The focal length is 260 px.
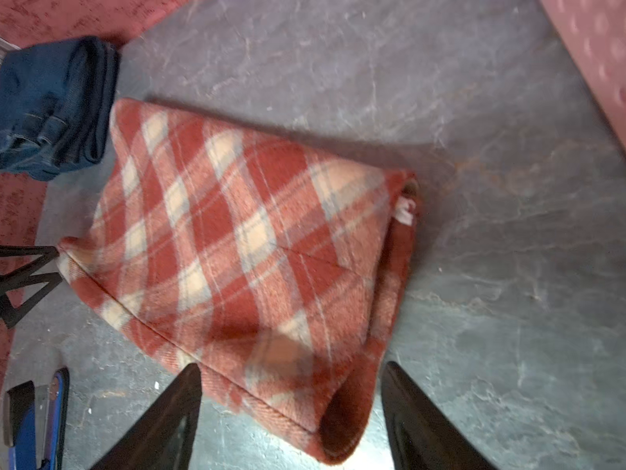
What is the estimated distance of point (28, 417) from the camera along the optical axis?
314 mm

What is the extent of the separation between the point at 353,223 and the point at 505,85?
0.423 ft

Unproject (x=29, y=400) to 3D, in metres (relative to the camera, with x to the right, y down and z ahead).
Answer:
(-0.378, 0.207, 0.319)

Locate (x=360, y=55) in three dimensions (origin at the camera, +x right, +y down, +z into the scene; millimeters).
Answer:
(40, -147, 231)

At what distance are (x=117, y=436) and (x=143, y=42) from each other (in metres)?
0.55

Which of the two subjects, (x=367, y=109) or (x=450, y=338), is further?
(x=367, y=109)

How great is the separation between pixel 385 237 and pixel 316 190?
0.06m

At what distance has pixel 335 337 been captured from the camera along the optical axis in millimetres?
175

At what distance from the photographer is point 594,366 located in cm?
14.7

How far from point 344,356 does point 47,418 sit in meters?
0.47

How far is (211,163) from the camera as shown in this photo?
247mm

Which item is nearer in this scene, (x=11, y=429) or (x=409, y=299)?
(x=409, y=299)

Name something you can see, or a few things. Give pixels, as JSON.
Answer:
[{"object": "pink perforated basket", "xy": [623, 81]}]

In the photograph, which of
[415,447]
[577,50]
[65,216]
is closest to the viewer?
[415,447]

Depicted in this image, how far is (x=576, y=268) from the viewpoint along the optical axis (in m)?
0.15

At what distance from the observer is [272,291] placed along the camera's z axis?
0.668ft

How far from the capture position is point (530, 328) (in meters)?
0.16

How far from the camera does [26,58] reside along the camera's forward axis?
395 millimetres
